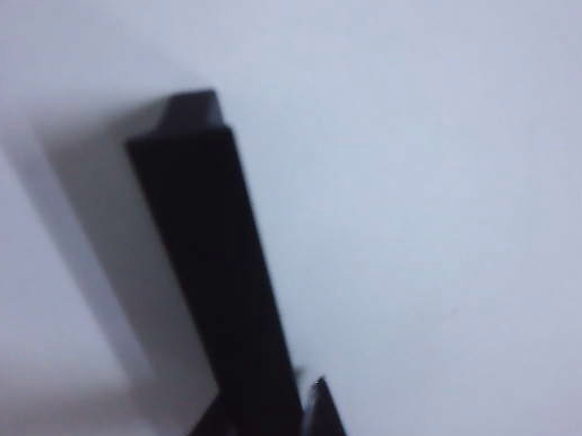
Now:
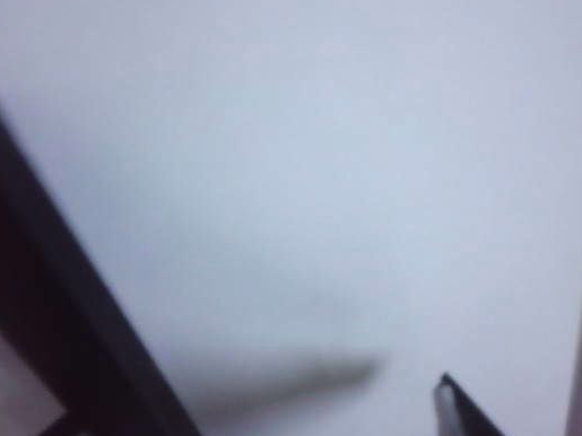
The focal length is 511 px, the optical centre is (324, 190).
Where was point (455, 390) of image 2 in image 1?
on the gripper
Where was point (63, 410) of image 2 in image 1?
on the gripper
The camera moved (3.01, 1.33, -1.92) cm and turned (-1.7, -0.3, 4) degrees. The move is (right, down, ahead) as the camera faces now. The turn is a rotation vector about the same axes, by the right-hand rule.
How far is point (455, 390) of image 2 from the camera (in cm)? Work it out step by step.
Same point in image 1: it moves with the camera, so can't triangulate
Depth by eye ≈ 9.0 cm
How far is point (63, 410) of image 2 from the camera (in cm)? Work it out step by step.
Same point in image 1: it moves with the camera, so can't triangulate
Depth by eye ≈ 8.8 cm
